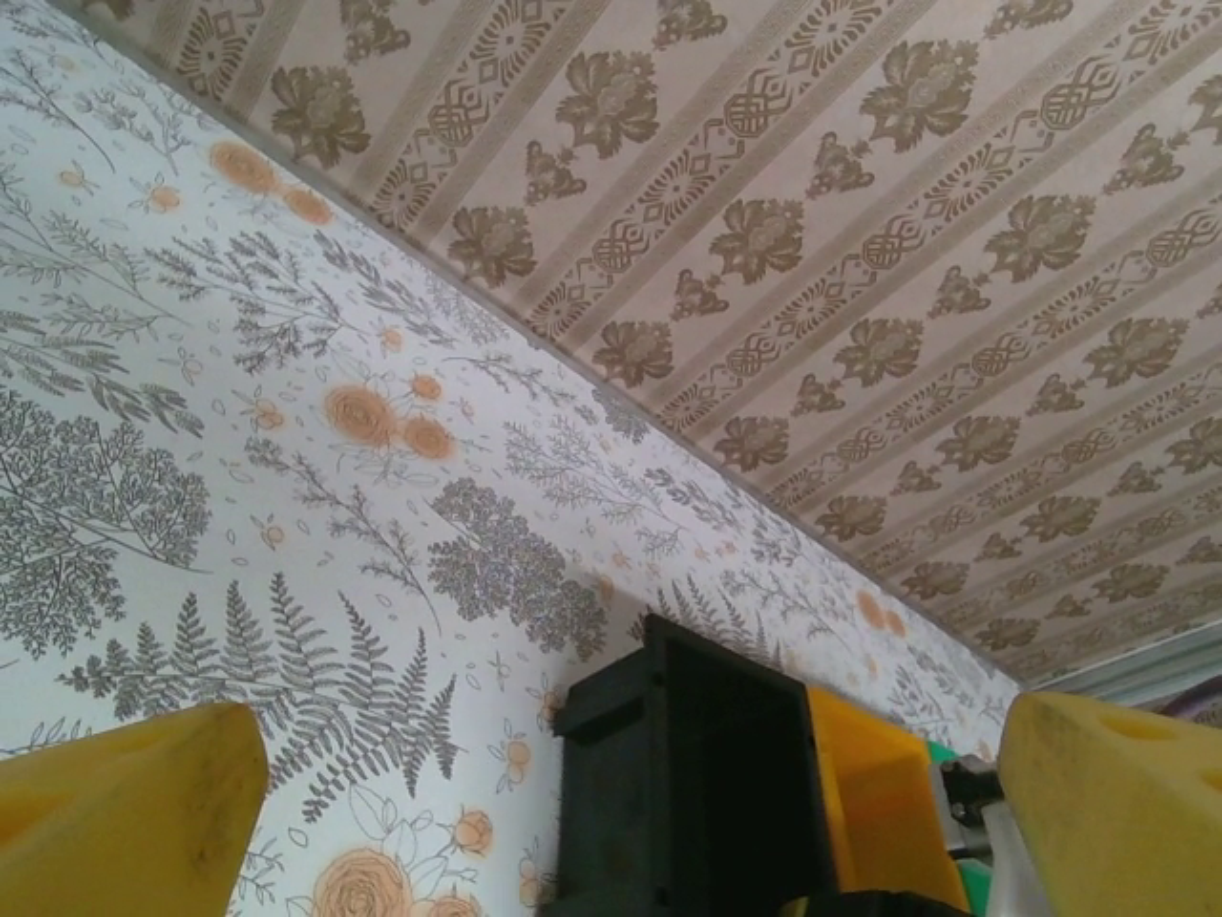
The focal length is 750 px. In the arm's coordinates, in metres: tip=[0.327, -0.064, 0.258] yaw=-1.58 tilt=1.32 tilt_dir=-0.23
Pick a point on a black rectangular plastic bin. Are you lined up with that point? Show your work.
Black rectangular plastic bin: pixel (739, 835)
Going straight down, the gripper lands: below the picture
Error right in the picture ≈ 0.250 m
Error up in the picture ≈ 0.089 m
Picture right, in the arm's axes = (cos(yaw), sin(yaw)) = (cos(-1.58), sin(-1.58)) = (-0.009, -1.000)
Picture up, in the arm's axes = (-sin(yaw), cos(yaw)) = (1.000, -0.009)
Move = error right × picture right + error up × picture up = 0.250 × (-0.009, -1.000) + 0.089 × (1.000, -0.009) = (0.087, -0.251) m
Target = tip + move = (0.327, -0.064) + (0.087, -0.251) = (0.414, -0.315) m
Length of the move = √(0.087² + (-0.251)²) = 0.266 m
Lined up (within 0.02 m)? 0.266 ≥ 0.02, so no
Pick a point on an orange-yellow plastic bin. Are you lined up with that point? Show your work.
Orange-yellow plastic bin: pixel (884, 830)
Going straight down, the gripper lands: below the picture
Error right in the picture ≈ 0.369 m
Error up in the picture ≈ 0.114 m
Picture right, in the arm's axes = (cos(yaw), sin(yaw)) = (cos(-1.58), sin(-1.58)) = (-0.009, -1.000)
Picture up, in the arm's axes = (-sin(yaw), cos(yaw)) = (1.000, -0.009)
Move = error right × picture right + error up × picture up = 0.369 × (-0.009, -1.000) + 0.114 × (1.000, -0.009) = (0.111, -0.370) m
Target = tip + move = (0.327, -0.064) + (0.111, -0.370) = (0.438, -0.434) m
Length of the move = √(0.111² + (-0.370)²) = 0.386 m
Lined up (within 0.02 m)? 0.386 ≥ 0.02, so no
